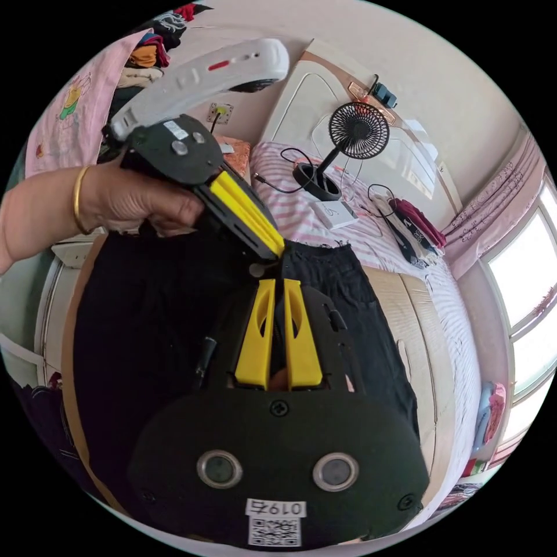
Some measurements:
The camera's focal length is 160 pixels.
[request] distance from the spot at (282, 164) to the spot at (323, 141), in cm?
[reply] Close to 43.4 cm.
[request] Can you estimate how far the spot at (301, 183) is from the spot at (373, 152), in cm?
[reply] Roughly 36.4 cm in a straight line.
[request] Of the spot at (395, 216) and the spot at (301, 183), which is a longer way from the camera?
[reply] The spot at (395, 216) is farther.
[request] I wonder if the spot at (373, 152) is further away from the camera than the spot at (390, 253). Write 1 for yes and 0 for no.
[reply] 0
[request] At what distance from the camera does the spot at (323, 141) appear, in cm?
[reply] The spot at (323, 141) sits about 77.7 cm away.
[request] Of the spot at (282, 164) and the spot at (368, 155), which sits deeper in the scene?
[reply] The spot at (282, 164) is further away.
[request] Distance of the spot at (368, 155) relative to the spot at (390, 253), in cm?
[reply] The distance is about 47.7 cm.
